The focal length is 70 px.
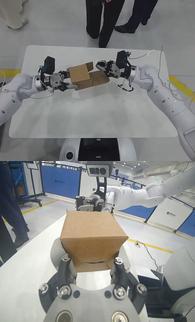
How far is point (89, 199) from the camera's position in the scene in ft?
0.685

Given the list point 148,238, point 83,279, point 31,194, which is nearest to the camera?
point 83,279

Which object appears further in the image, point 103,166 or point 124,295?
point 103,166

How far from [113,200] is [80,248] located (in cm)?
34.3

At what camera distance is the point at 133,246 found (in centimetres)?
163.4

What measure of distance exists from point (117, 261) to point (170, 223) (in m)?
4.314

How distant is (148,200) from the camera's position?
1.138 feet

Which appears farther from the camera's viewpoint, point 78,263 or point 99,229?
point 78,263

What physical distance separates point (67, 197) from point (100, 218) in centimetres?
350.6

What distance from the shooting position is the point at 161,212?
8.734 ft

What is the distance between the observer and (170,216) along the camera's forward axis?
264.8cm

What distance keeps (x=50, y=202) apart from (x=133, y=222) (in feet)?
10.402

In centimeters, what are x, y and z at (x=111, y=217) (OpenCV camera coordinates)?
(2.7, -3.7, 10.7)

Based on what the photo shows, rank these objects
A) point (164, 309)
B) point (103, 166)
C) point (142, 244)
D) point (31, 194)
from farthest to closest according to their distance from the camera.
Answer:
point (31, 194), point (142, 244), point (164, 309), point (103, 166)

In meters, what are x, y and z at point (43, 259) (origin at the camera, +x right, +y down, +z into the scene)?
(-0.221, 0.075, 0.318)

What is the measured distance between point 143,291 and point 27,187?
11.395 ft

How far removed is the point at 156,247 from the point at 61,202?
3.414m

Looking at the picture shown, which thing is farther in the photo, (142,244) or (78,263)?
(142,244)

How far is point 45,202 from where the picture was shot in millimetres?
2455

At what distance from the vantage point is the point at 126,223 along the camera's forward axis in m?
2.491

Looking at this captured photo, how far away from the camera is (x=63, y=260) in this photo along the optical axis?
0.273 ft

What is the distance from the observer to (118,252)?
0.335 ft

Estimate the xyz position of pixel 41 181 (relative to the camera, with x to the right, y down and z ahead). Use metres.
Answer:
(-2.037, -2.392, 2.632)
